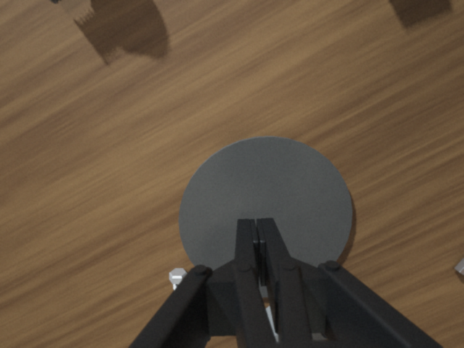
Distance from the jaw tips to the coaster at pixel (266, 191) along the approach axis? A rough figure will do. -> Roughly 2 centimeters.
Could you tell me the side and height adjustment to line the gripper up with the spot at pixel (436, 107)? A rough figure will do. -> Adjust 10 centimeters right and 6 centimeters up.
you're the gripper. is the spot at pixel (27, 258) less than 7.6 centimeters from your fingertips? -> no
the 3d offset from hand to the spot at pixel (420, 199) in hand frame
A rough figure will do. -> 10 centimeters right, 1 centimeter up and 3 centimeters forward, gripper frame.
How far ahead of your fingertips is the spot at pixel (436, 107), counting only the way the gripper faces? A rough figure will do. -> The spot at pixel (436, 107) is 3 centimeters ahead.
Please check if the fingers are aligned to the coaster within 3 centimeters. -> yes
